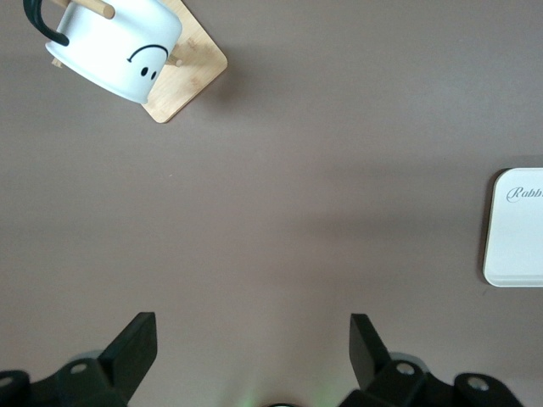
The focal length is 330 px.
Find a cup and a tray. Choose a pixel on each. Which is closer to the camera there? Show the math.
Cup: at (114, 42), depth ~ 25.8 cm
Tray: at (517, 229), depth ~ 58.2 cm
Depths: 25.8 < 58.2
Closer to the camera: cup
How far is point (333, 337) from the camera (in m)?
0.65
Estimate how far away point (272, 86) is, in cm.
54.7
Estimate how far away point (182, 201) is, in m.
0.59
